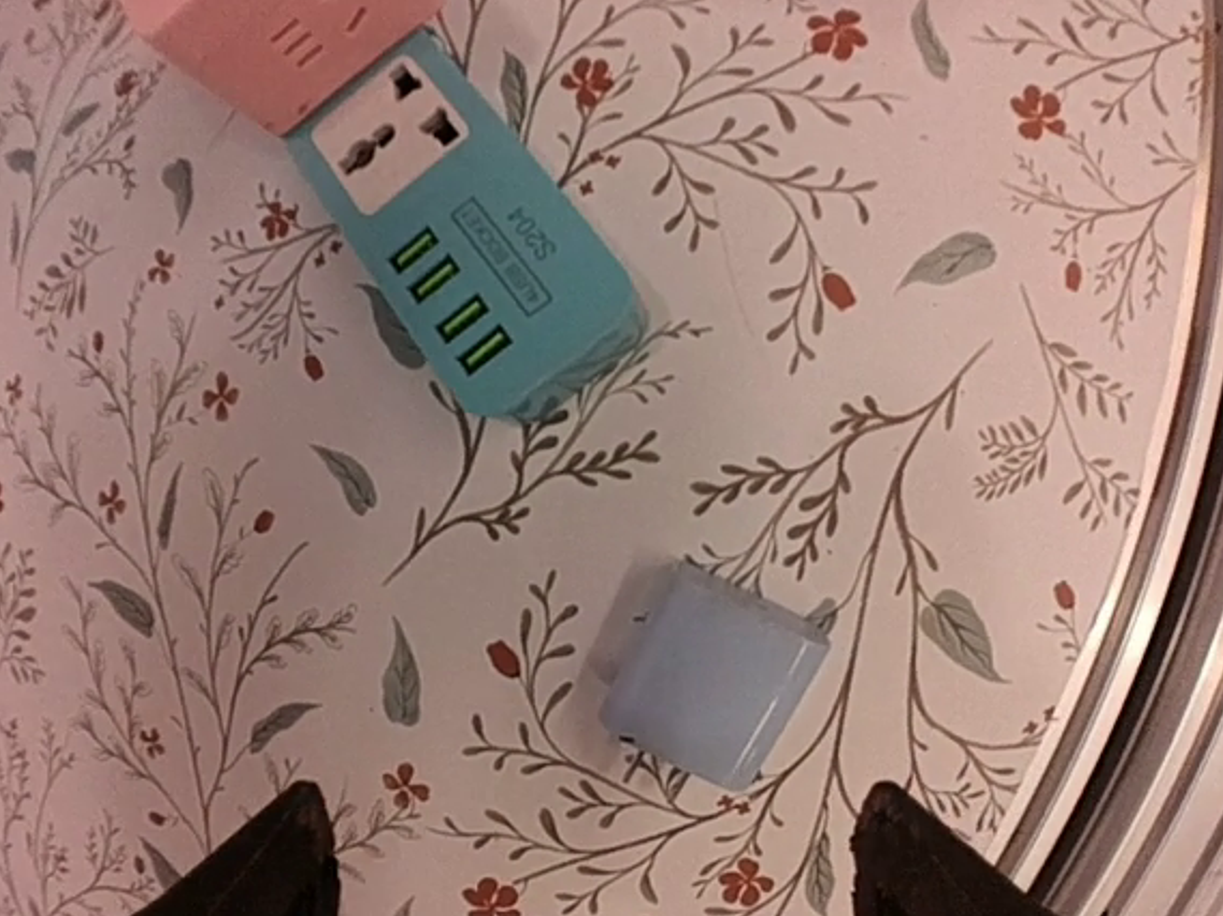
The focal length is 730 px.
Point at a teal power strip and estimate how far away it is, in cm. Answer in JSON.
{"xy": [495, 272], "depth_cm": 16.3}
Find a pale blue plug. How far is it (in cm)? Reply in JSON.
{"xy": [714, 678], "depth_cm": 15.9}
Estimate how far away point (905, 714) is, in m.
0.177
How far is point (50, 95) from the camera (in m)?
0.229
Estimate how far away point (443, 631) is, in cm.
19.8
